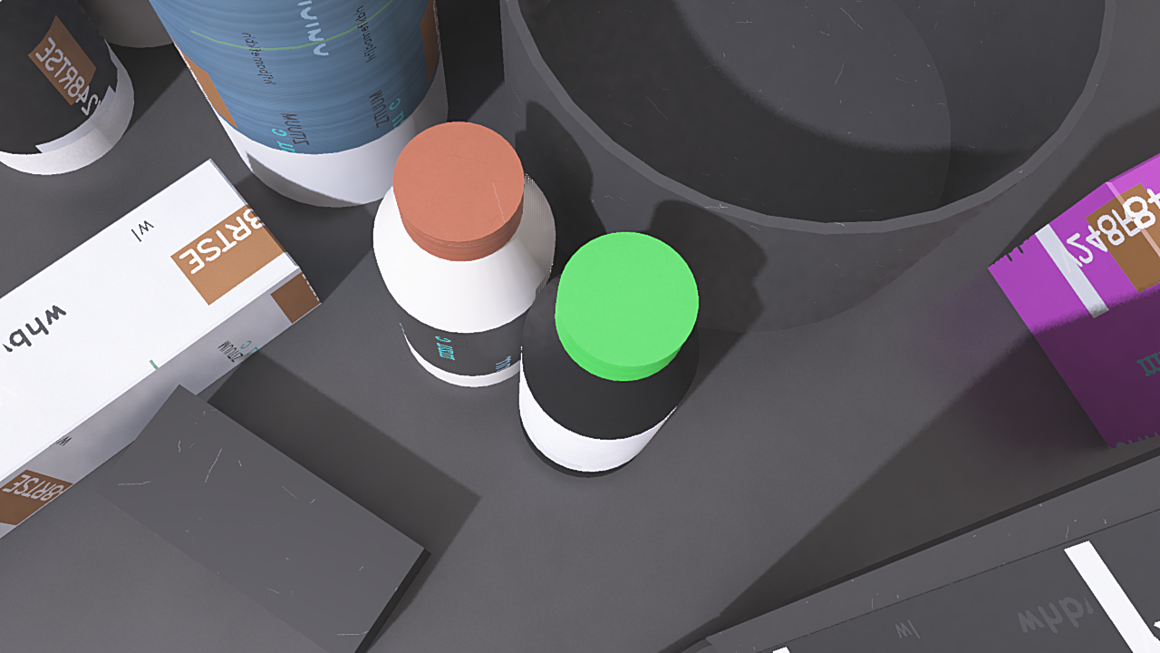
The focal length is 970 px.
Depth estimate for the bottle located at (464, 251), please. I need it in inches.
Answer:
Around 8.8 inches
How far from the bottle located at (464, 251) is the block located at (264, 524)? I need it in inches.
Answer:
Around 4.3 inches
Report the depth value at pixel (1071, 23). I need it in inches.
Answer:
Around 11.0 inches
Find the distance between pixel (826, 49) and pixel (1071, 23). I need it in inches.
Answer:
Around 3.8 inches
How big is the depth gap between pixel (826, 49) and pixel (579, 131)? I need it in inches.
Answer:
Around 4.5 inches
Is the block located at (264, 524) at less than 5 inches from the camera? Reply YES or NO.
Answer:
NO
